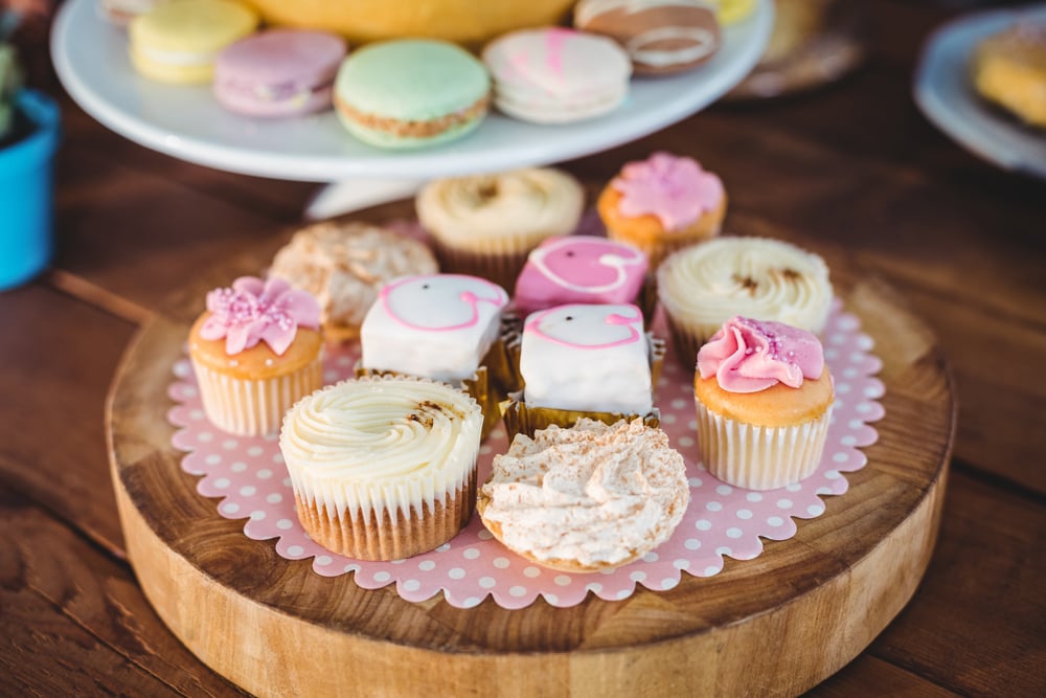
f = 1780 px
**Question:** Would you mind estimating how wide the cupcake with white swirl frosting near (382, 464) is?
(A) 1.4 cm
(B) 2.9 cm
(C) 6.2 cm
(D) 0.7 cm
**Answer:** C

**Question:** How much is the width of the cupcake with pink ruffled frosting near (763, 404)?
(A) 9.3 cm
(B) 4.7 cm
**Answer:** B

**Question:** How long is the cupcake near (586, 494), measured along its longest visible side?
(A) 4.4 cm
(B) 6.7 cm
**Answer:** B

**Question:** Can u tell how long the gold foil cupcake wrapper near (558, 417) is
(A) 10.2 cm
(B) 5.5 cm
(C) 18.9 cm
**Answer:** B

**Question:** Please, the length of the pink polka dot doily near (513, 572)?
(A) 13.2 cm
(B) 22.0 cm
**Answer:** B

